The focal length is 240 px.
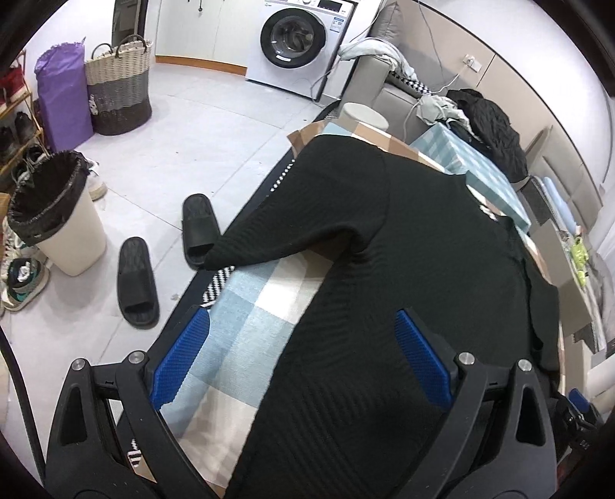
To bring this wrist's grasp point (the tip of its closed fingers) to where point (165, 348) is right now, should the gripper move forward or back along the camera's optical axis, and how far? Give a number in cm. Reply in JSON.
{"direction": "back", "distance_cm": 5.7}

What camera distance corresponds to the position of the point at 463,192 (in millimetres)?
400

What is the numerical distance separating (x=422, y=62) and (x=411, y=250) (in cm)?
232.2

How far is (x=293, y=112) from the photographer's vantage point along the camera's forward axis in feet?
5.154

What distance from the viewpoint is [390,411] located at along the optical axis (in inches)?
5.47

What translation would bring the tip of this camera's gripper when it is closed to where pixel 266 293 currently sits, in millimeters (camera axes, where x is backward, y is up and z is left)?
(-50, -5, 25)

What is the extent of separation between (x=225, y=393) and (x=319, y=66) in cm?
210.3

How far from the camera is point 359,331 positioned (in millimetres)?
179

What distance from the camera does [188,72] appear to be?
169.6 cm

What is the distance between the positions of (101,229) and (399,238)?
0.873m

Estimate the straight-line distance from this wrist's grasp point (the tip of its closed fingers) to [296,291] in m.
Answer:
0.059

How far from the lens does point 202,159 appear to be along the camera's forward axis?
1.033 metres

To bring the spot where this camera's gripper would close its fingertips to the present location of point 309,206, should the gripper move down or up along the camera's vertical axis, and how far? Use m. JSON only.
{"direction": "up", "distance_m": 0.072}

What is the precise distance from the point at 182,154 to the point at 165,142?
164 mm

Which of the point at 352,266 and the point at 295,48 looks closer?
the point at 352,266

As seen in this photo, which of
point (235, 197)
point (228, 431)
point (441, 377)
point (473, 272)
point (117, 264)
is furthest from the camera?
point (235, 197)

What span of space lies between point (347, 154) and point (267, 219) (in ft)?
0.578

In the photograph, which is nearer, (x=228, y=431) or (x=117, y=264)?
(x=228, y=431)

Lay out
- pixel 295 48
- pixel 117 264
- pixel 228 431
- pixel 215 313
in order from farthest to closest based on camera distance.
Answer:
1. pixel 295 48
2. pixel 117 264
3. pixel 215 313
4. pixel 228 431

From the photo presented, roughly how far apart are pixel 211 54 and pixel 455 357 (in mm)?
2654

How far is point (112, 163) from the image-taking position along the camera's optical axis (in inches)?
33.97

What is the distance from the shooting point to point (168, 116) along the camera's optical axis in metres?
1.184

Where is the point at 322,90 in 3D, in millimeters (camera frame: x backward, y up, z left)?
(-1718, 1313, -204)

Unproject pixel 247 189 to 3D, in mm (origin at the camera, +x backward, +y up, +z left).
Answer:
(-999, 236, 224)

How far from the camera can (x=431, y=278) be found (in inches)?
9.16

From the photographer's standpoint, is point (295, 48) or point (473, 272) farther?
point (295, 48)

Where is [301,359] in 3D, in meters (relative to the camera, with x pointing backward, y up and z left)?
(-0.147, -0.079, -0.002)
